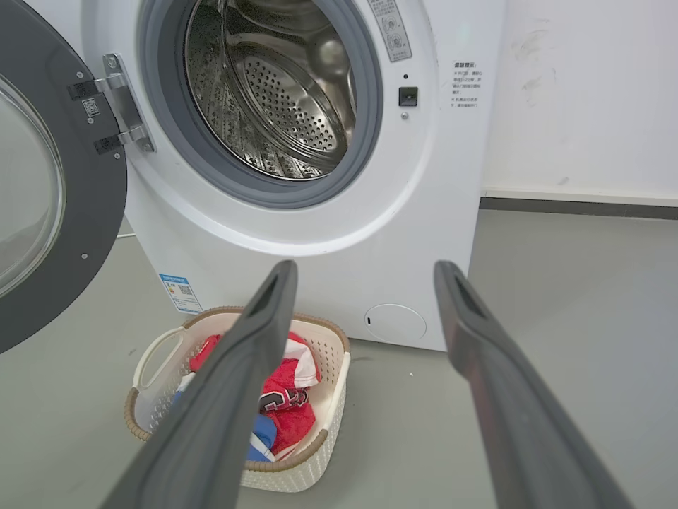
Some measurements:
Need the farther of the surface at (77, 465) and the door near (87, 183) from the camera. the surface at (77, 465)
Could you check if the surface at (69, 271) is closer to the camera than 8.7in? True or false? false
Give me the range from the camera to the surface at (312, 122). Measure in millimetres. 853mm
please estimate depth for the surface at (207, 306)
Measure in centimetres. 76.4cm
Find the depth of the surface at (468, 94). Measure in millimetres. 373mm
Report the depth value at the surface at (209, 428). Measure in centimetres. 6.4cm
